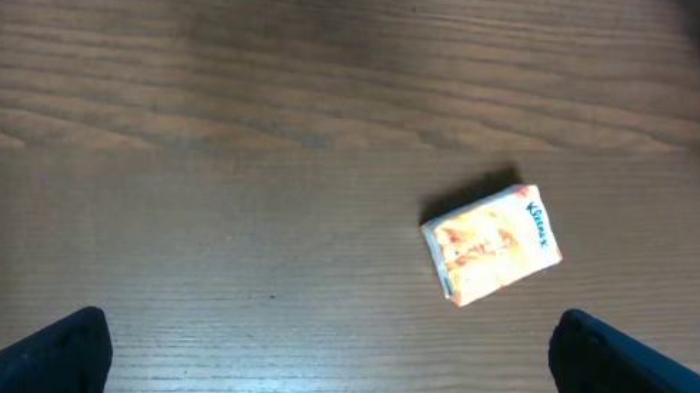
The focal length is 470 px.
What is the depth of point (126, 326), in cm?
27.4
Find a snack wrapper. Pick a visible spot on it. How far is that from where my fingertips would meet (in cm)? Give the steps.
Where the fingertips would meet: pixel (324, 336), depth: about 9.5 cm
Snack wrapper: pixel (490, 240), depth: about 28.4 cm
Ahead = object depth - fingertip depth = 28.4 - 9.5 = 18.9 cm
Right of the fingertips: about 10.0 cm
Down from the fingertips: about 0.9 cm
Distance = sqrt(ahead^2 + right^2 + down^2) = sqrt(18.9^2 + 10.0^2 + 0.9^2) = 21.4 cm
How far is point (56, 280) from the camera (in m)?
0.27
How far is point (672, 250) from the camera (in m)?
0.33
